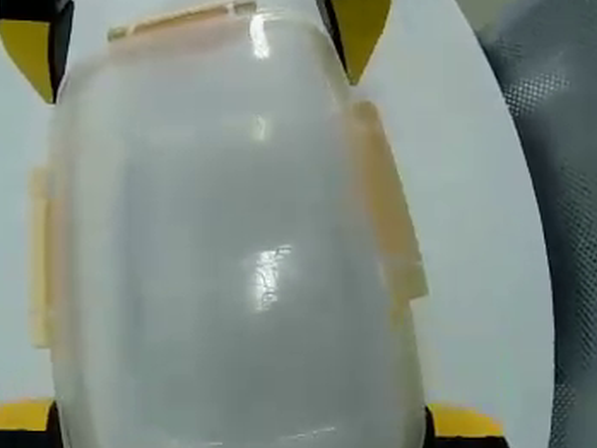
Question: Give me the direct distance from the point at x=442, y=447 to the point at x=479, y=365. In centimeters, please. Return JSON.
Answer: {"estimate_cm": 10.3}

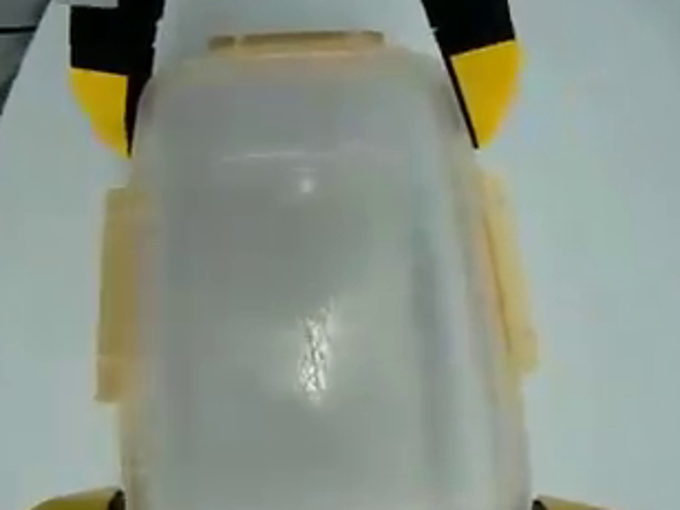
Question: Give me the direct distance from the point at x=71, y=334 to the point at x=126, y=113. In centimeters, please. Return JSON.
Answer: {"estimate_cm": 10.4}

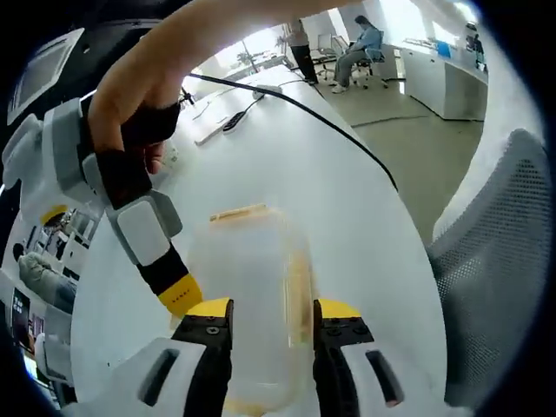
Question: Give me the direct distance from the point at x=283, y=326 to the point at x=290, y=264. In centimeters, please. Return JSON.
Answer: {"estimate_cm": 7.2}

